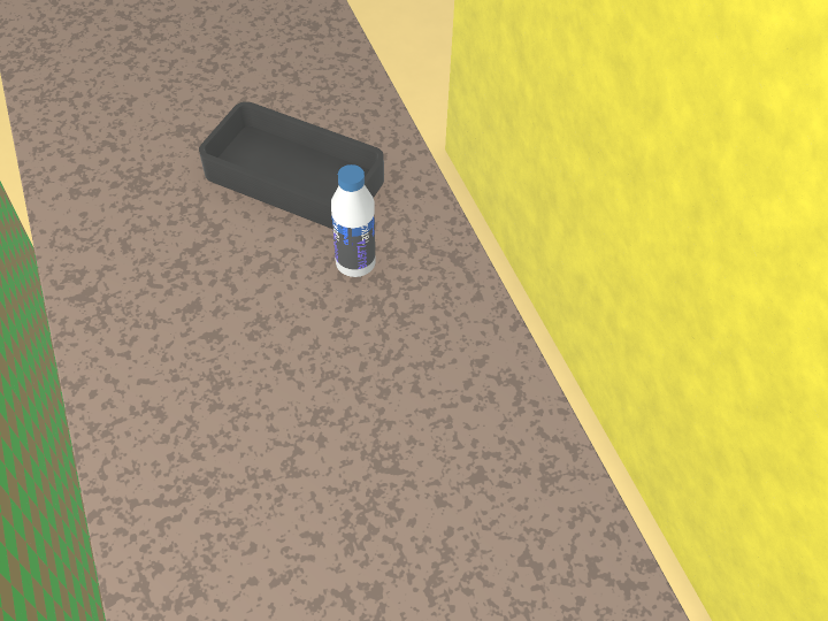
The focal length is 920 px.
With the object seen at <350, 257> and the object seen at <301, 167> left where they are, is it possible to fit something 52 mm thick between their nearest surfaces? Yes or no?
No.
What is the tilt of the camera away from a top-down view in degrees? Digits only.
35
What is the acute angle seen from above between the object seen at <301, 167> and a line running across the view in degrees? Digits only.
26
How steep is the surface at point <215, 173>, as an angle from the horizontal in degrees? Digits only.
90
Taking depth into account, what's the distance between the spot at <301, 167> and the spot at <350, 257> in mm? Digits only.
199
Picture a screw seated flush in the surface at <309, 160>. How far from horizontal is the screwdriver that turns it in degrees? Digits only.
90
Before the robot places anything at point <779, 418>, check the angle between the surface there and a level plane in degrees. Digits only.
90
